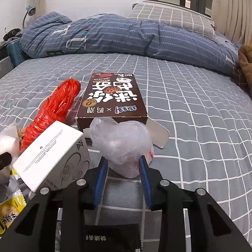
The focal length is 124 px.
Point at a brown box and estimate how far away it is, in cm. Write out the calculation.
Position in the image: (113, 99)
Edge pixels: (81, 103), (141, 96)
Size in the image = √((141 − 81)² + (103 − 96)²) = 60 px
True size ≈ 9.0 cm
Depth = focal length × true size ÷ size in the image = 124 × 9.0 ÷ 60 = 18.6 cm
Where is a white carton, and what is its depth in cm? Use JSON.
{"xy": [51, 155], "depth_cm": 8.7}
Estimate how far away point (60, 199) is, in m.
0.061
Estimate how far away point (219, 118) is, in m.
0.231
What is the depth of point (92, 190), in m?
0.069
